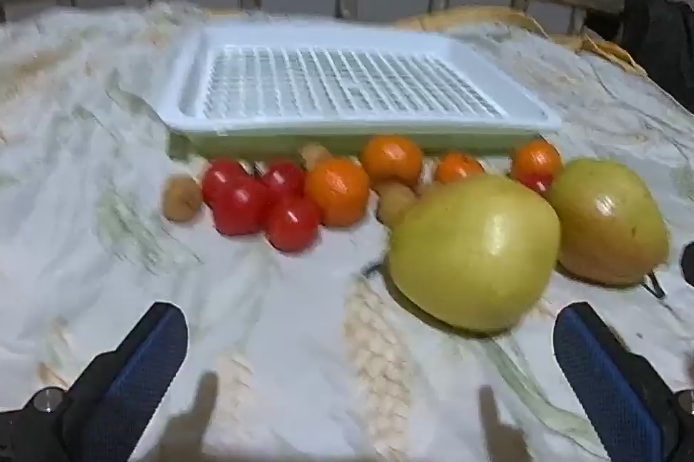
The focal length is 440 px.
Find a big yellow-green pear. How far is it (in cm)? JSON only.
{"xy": [473, 249], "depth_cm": 16.9}
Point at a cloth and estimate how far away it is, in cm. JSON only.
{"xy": [334, 453], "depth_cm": 13.5}
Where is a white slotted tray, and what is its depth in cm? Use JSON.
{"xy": [334, 78], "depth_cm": 42.1}
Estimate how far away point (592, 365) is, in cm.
8.3
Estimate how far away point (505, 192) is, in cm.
18.4
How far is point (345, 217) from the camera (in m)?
0.240
